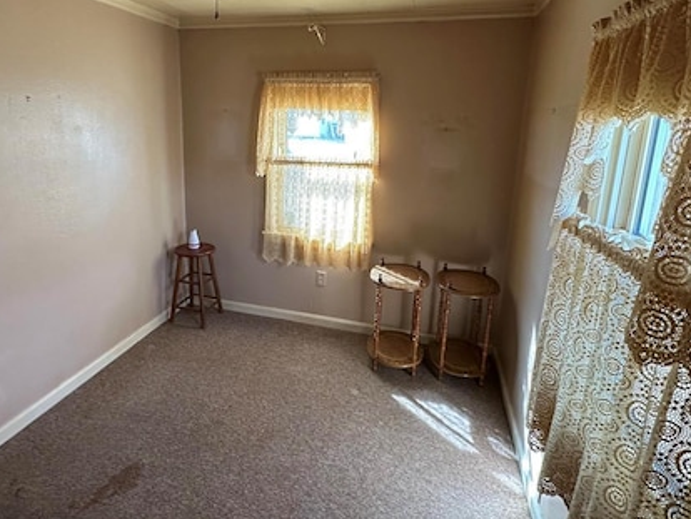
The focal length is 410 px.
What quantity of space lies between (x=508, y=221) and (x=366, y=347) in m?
1.37

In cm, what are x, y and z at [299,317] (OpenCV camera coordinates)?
(-41, 47, 354)

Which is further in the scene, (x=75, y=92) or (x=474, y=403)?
(x=474, y=403)

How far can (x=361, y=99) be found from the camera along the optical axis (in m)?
2.88

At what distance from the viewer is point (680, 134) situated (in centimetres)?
91

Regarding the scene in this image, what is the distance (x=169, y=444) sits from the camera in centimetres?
219

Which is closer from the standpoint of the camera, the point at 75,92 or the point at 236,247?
the point at 75,92

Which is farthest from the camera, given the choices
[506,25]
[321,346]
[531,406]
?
[321,346]

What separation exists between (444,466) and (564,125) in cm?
172

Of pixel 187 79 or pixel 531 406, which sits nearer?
pixel 531 406

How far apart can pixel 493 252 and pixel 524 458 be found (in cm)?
133

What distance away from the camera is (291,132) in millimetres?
3051

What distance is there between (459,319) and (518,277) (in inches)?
27.8

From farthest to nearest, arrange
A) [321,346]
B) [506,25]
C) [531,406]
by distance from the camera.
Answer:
[321,346], [506,25], [531,406]

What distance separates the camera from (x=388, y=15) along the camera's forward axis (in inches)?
106

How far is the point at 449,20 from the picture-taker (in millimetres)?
2677

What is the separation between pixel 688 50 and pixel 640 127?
0.44 metres

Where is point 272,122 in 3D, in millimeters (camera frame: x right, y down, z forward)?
(-569, -1056, 3017)

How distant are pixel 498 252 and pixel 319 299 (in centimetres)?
140

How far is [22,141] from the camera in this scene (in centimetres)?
190

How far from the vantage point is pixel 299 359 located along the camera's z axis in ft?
9.99

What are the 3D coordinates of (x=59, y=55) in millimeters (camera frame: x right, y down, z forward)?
(-1592, -1129, 2014)

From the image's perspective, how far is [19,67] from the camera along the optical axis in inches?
71.0
